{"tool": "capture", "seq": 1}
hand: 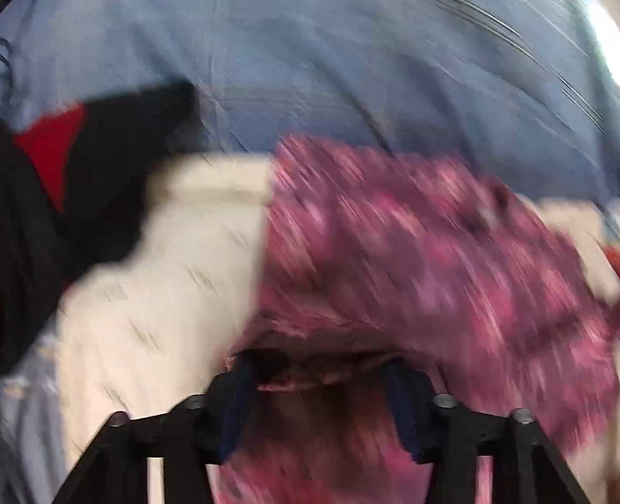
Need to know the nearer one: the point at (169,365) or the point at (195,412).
The point at (195,412)

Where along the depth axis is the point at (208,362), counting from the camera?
Around 6.3 inches

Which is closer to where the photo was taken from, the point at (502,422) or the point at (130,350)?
The point at (502,422)

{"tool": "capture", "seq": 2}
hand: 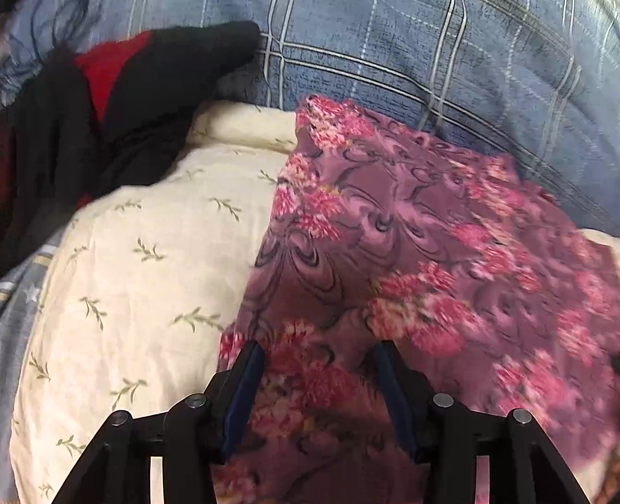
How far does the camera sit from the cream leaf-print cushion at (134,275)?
Around 4.8 inches

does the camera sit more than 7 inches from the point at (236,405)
Nope

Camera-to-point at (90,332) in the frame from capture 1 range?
Around 5.9 inches

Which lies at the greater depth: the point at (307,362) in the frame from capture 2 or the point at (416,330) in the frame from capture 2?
The point at (416,330) in the frame from capture 2

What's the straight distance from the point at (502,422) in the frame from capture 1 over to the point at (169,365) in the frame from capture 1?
Around 7.0 inches

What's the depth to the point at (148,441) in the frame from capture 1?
Around 2.3 inches

